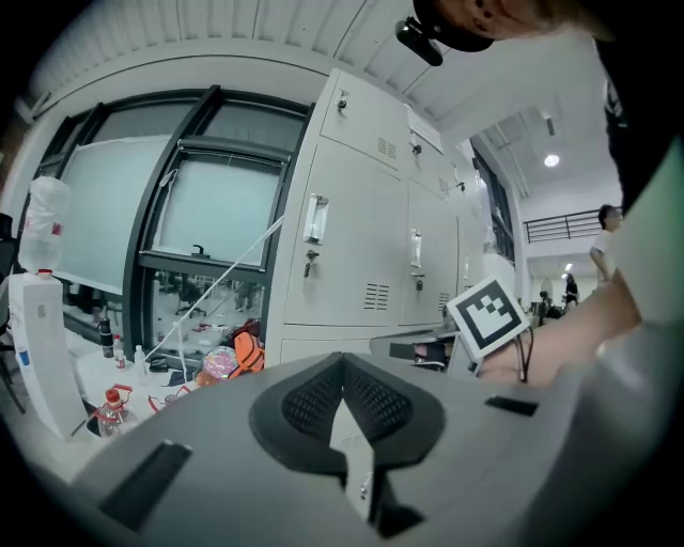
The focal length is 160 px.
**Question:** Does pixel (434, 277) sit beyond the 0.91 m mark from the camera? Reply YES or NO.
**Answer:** NO

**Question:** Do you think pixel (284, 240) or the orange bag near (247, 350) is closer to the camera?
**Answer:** Closer: pixel (284, 240)

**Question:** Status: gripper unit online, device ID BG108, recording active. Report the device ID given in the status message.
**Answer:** The device ID is BG108.

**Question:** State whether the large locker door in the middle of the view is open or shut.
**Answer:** Shut.

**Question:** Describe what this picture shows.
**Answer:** A fisheye view over a gripper shows light grey metal lockers, dark-framed windows, a water dispenser, bottles and an orange item on the left, and an arm beside a black-and-white square marker on the right.

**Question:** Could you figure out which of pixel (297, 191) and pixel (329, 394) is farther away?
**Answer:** Pixel (297, 191) is further away.

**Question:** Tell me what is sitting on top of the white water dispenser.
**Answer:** A large clear water bottle is on top of the water dispenser.

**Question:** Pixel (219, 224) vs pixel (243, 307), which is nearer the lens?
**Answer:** Pixel (219, 224) is nearer the lens.

